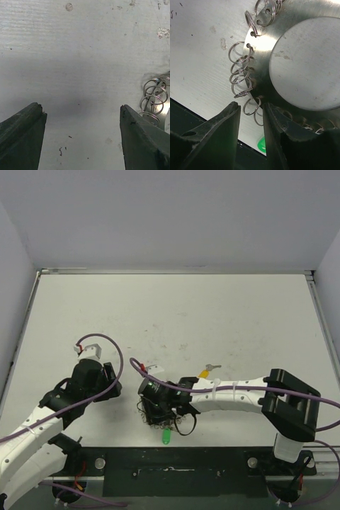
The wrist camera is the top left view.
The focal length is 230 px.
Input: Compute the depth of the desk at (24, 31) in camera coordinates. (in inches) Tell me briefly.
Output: From the viewpoint of this photo, the desk at (24, 31) is 7.5 in away.
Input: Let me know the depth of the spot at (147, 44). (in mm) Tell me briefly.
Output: The range from the camera to the spot at (147, 44) is 225 mm.
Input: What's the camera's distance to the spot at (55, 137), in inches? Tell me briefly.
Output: From the viewpoint of this photo, the spot at (55, 137) is 8.3 in away.
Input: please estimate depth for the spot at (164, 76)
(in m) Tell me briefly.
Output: The distance between the lens and the spot at (164, 76) is 0.235 m.
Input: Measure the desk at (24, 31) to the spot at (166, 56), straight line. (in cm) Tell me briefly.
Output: As the crow flies, the desk at (24, 31) to the spot at (166, 56) is 14.1 cm.
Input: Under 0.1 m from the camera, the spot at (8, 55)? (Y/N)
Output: N
